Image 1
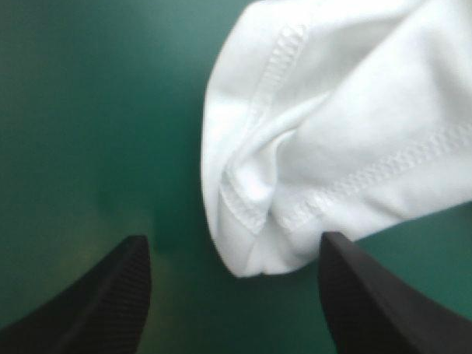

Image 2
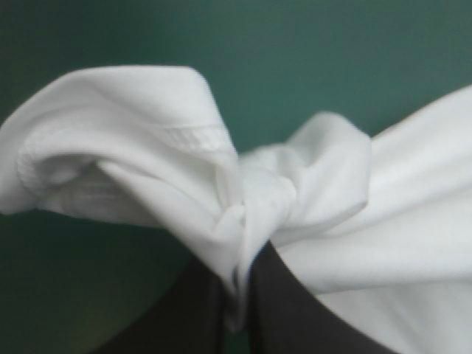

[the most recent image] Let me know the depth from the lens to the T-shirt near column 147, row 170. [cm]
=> around 11.4 cm
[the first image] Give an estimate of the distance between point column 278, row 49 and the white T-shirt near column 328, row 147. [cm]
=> around 3.2 cm
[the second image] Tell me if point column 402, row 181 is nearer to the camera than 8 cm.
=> no
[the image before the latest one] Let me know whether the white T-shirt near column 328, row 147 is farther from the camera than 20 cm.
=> no
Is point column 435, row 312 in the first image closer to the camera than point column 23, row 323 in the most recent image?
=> yes
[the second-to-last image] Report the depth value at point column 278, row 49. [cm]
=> around 10.9 cm
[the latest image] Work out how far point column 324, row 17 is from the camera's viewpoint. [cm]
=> around 21.6 cm
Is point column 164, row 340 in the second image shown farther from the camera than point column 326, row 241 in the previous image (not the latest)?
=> no
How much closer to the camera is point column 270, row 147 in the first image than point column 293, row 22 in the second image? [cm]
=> 9.9 cm
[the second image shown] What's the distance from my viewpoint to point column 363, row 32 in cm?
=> around 21.5 cm
